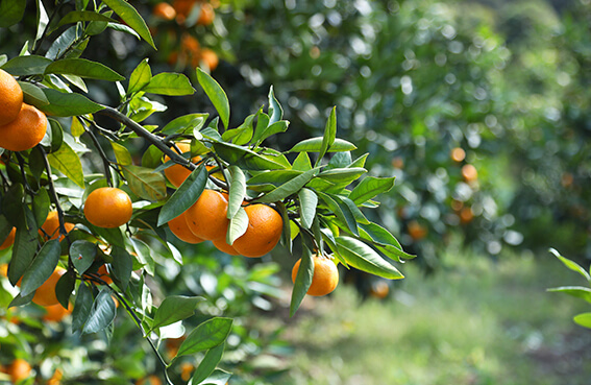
Q: Figure out the length of the orange fruit near (260, 231). Give it in centimetres. Roughly is fine. Format: JSON
A: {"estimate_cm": 6}
Q: The green leaf near (83, 69) length (centimetres)? Roughly is fine. Format: JSON
A: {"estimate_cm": 9}
Q: distance from the green leaf near (83, 69) to the orange fruit near (260, 231) (centimetres)? Roughly is fine. Format: JSON
A: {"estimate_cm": 27}
